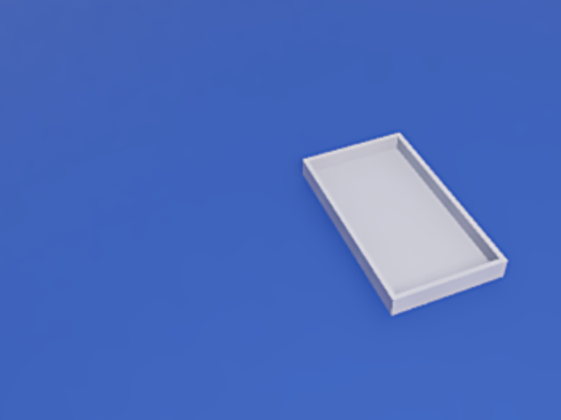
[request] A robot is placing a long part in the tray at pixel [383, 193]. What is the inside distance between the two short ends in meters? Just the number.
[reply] 0.10
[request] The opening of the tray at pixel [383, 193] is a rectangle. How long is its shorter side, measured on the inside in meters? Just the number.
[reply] 0.06
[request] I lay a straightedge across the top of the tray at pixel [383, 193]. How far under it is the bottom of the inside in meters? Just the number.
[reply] 0.01
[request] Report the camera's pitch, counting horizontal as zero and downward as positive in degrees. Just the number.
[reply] 44
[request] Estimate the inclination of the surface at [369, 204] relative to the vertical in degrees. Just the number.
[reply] 90
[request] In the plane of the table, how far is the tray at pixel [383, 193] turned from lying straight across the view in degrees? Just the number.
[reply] 69
